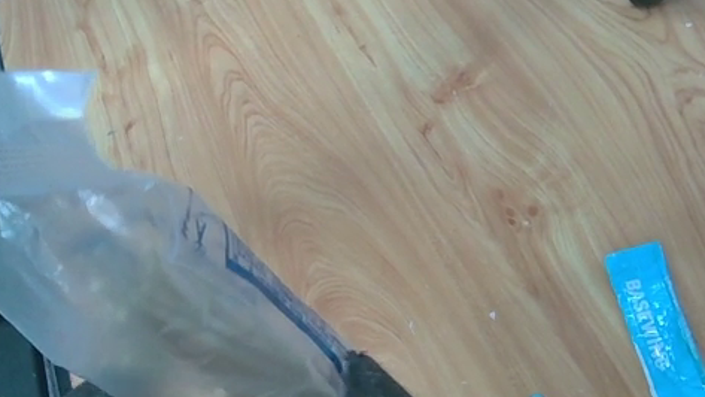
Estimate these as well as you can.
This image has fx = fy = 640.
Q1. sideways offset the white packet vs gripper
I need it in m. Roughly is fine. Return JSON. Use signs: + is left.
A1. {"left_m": 0.02}

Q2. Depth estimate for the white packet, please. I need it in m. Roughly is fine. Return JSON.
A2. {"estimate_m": 0.09}

